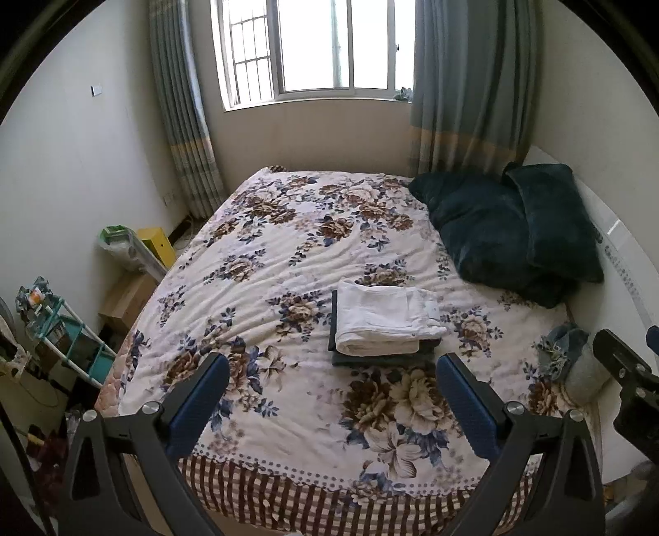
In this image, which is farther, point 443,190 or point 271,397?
point 443,190

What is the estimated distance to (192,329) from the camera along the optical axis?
2.421 feet

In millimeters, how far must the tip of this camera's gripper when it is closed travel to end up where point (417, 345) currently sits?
520

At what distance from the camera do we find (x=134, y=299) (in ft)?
3.89

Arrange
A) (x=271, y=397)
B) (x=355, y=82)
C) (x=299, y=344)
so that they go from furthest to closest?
1. (x=355, y=82)
2. (x=299, y=344)
3. (x=271, y=397)

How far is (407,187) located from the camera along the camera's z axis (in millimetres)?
1347

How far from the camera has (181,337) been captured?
71.4cm

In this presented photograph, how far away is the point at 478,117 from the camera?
1150mm

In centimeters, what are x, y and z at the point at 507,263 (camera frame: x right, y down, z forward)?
(63.6, -5.4, 75.0)

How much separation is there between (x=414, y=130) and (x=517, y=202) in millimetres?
841

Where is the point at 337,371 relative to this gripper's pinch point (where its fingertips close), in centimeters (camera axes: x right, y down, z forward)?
(1.7, 21.4, 51.7)

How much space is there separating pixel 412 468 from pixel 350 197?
1211 mm

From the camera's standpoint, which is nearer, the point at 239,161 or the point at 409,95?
the point at 409,95

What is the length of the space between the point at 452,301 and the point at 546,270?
42.3 cm

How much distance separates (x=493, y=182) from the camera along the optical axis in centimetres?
102.9

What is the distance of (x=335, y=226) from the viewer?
3.633 feet

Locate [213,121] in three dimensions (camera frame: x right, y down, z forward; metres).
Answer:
(-0.932, -1.240, 1.550)

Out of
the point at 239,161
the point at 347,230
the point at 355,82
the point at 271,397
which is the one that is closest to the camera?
the point at 271,397

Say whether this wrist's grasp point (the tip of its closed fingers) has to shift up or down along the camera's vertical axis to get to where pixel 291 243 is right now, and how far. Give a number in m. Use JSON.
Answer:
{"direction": "up", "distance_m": 0.179}

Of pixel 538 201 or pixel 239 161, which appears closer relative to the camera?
pixel 538 201

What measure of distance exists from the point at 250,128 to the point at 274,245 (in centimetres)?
119.3

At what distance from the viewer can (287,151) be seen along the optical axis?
5.547 feet

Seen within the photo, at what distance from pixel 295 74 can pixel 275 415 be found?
1.99 m

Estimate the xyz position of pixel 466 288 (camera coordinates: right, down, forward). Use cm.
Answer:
(49.5, 3.6, 83.5)

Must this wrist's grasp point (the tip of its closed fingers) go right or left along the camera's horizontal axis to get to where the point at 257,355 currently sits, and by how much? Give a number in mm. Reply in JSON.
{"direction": "left", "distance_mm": 215}

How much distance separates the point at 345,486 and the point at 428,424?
0.838 feet

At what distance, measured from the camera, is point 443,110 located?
3.863 feet
